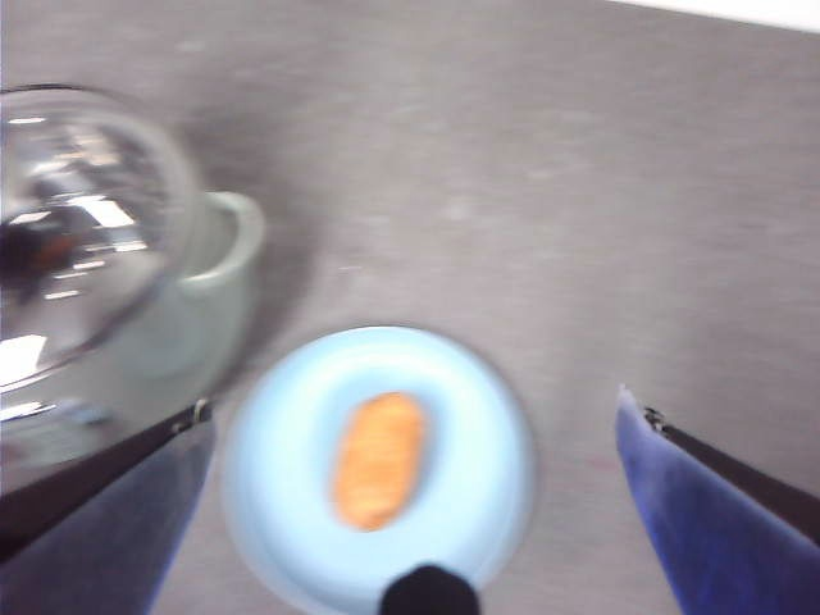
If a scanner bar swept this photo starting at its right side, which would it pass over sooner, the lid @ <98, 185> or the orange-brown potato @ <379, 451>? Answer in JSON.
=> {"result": "the orange-brown potato"}
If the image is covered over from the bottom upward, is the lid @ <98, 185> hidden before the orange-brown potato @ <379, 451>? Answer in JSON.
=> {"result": "no"}
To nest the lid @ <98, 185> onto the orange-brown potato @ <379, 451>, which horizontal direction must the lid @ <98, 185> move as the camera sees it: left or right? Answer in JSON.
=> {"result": "right"}
